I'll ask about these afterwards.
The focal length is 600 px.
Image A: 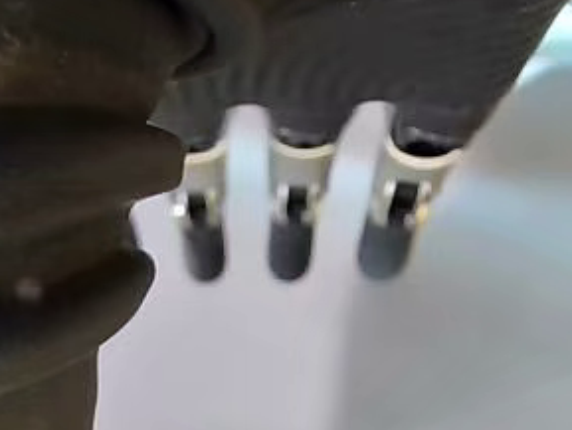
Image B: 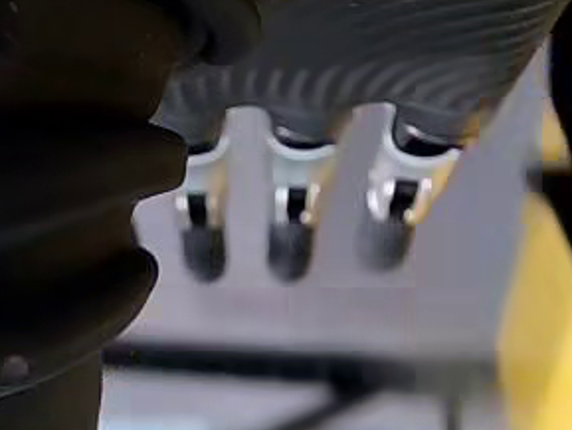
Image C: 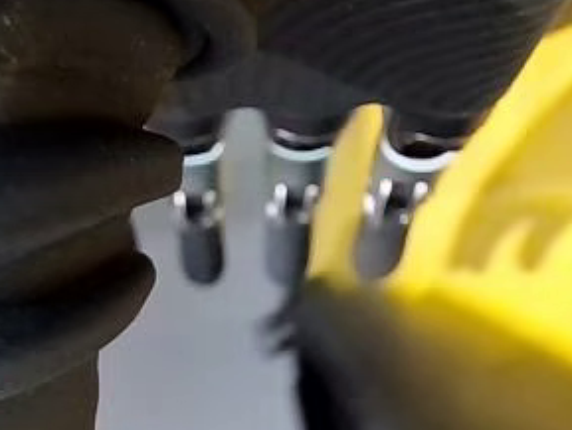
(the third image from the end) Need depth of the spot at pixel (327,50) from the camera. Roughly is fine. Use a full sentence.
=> The depth of the spot at pixel (327,50) is 9 centimeters.
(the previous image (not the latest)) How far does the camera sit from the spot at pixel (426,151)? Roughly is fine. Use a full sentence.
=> Relative to the camera, the spot at pixel (426,151) sits at a depth of 16 centimeters.
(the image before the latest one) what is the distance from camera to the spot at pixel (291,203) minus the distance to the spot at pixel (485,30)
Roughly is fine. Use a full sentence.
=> The depth of the spot at pixel (291,203) exceeds that of the spot at pixel (485,30) by 9 centimeters.
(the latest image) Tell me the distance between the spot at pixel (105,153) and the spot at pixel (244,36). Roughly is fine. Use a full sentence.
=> The straight-line distance between the spot at pixel (105,153) and the spot at pixel (244,36) is 2 centimeters.
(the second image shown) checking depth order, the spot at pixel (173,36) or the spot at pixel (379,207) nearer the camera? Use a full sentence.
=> Of the spot at pixel (173,36) and the spot at pixel (379,207), the one in front from the camera's view is the spot at pixel (173,36).
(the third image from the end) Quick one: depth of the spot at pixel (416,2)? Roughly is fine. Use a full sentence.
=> The range from the camera to the spot at pixel (416,2) is 8 centimeters.
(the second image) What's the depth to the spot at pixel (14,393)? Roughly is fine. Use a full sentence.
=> The estimated depth of the spot at pixel (14,393) from the camera is 6 centimeters.
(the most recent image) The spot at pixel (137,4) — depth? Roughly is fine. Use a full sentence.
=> From where the picture was taken, the spot at pixel (137,4) is about 6 centimeters away.
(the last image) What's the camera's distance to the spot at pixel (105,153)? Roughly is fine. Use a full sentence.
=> The spot at pixel (105,153) sits 6 centimeters from the camera.
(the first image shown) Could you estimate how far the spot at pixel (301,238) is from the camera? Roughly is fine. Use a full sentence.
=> Seen from the camera, the spot at pixel (301,238) lies at a depth of 19 centimeters.
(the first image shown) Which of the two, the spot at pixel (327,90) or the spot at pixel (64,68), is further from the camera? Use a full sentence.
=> When the spot at pixel (327,90) and the spot at pixel (64,68) are compared by camera distance, the farther is the spot at pixel (327,90).
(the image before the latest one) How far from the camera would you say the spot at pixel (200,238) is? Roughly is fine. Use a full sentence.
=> By my estimate, the spot at pixel (200,238) is 19 centimeters from the camera.
